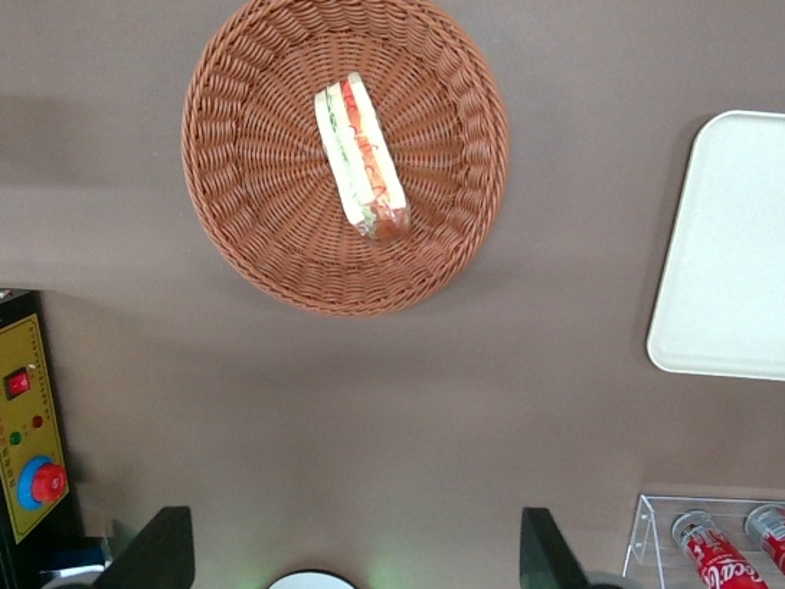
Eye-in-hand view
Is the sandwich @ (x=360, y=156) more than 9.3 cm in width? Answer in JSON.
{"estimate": false}

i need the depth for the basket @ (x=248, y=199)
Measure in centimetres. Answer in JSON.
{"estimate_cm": 55.9}

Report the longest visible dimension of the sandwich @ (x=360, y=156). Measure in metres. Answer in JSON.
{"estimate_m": 0.144}

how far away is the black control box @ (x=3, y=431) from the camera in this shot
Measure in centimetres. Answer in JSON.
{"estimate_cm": 55.9}

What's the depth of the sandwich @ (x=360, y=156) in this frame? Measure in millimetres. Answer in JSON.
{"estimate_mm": 460}

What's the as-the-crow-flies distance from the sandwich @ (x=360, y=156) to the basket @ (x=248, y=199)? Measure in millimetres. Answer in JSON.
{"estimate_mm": 156}

